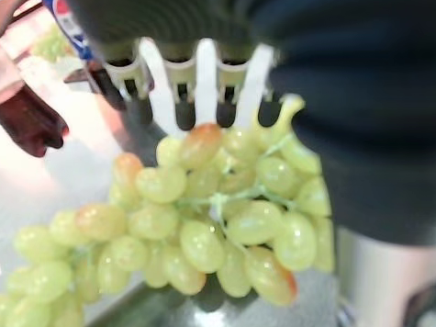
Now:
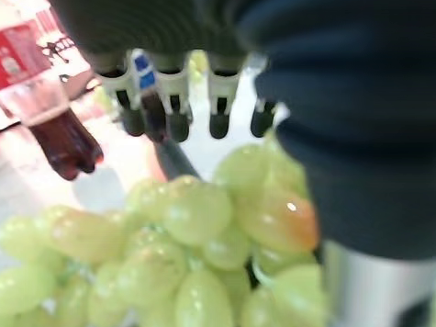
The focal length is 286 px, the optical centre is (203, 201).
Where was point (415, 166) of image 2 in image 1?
on the gripper
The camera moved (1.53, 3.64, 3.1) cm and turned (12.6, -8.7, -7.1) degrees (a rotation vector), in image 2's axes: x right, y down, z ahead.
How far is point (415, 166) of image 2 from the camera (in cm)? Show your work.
Match in image 1: it moves with the camera, so can't triangulate
Estimated depth: about 4.5 cm
